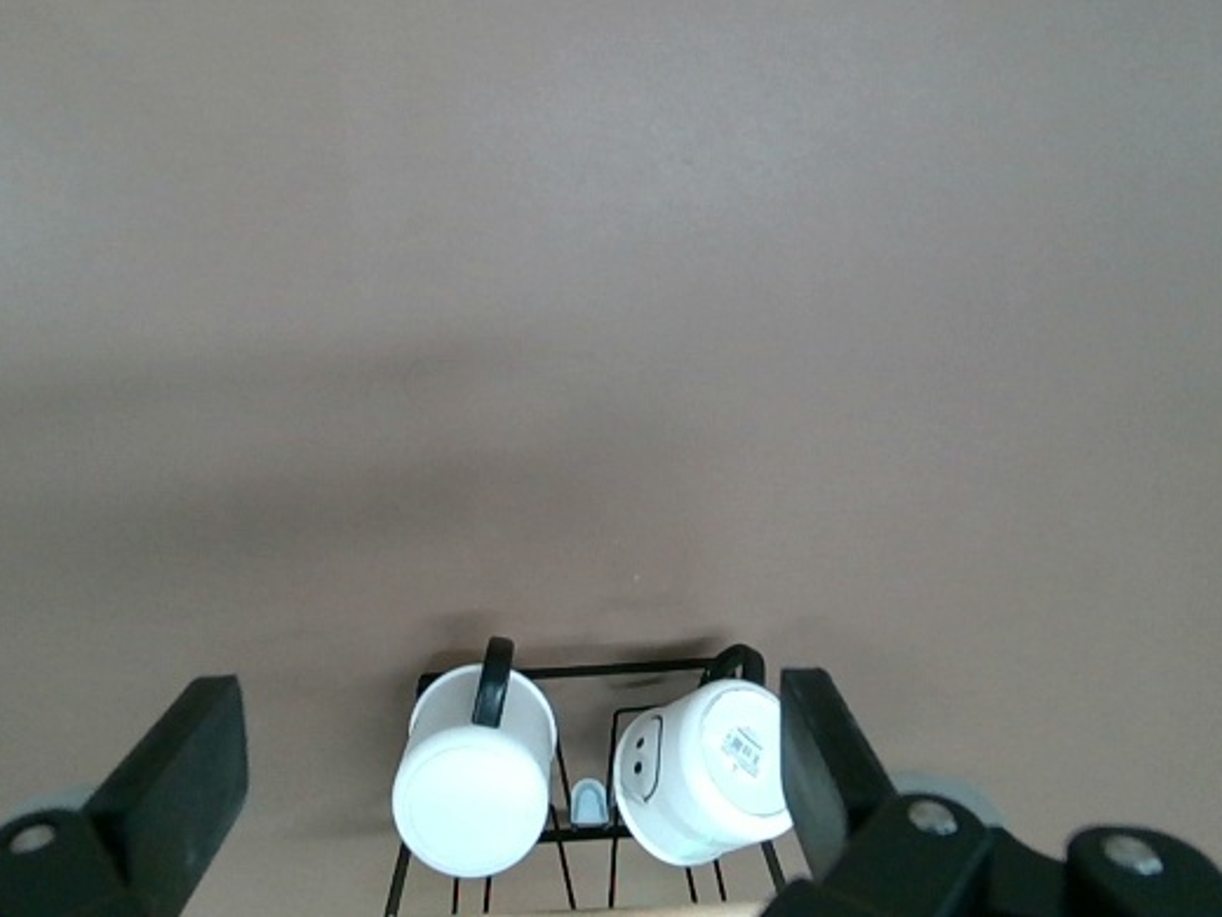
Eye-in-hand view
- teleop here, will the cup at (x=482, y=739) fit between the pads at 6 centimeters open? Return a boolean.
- false
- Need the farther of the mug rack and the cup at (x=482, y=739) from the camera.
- the mug rack
